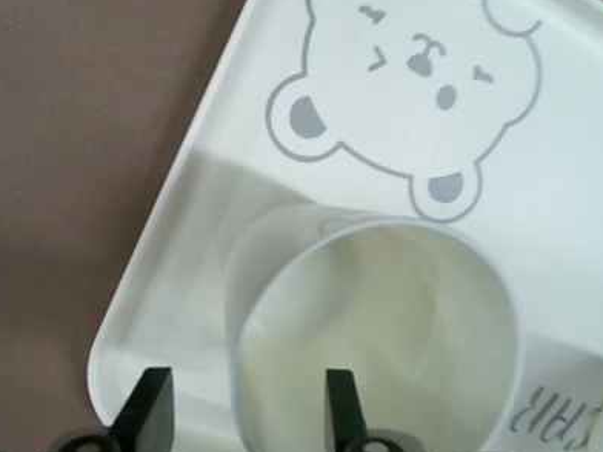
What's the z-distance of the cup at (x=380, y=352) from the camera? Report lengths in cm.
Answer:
22.2 centimetres
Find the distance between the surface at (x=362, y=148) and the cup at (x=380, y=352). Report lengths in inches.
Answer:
3.0 inches
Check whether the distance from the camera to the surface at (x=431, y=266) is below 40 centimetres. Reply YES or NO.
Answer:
YES
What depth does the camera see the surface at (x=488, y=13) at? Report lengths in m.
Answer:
0.224 metres
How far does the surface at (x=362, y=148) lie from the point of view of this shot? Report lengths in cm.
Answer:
22.1 centimetres
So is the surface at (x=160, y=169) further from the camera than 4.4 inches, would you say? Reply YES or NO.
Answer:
YES
